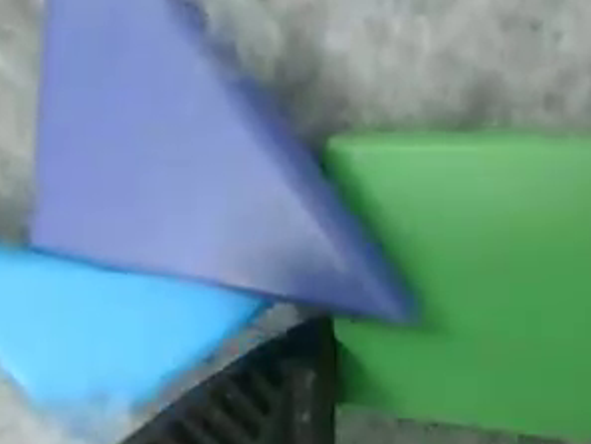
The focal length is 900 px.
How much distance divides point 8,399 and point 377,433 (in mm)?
49

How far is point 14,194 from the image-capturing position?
12.0cm

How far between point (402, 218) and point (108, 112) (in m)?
0.037

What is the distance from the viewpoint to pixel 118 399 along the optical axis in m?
0.116

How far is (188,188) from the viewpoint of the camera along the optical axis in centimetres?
10.7

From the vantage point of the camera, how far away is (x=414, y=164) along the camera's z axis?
103 millimetres

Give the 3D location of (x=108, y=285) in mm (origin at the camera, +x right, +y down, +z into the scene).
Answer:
(-23, 8, 112)

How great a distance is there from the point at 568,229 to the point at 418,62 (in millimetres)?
29

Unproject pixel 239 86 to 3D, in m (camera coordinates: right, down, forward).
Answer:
(-0.006, -0.016, 0.105)

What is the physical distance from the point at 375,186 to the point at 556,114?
0.086 ft

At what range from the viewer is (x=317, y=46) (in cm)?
11.3

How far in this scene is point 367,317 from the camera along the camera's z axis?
10.5 cm

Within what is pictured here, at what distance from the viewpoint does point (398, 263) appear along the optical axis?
10.7 cm

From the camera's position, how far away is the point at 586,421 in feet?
0.345

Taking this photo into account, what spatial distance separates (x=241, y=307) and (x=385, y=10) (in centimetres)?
4.1

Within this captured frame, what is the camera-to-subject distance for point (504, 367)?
0.348ft

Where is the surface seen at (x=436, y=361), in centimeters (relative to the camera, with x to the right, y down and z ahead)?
(1.7, 1.7, 10.9)
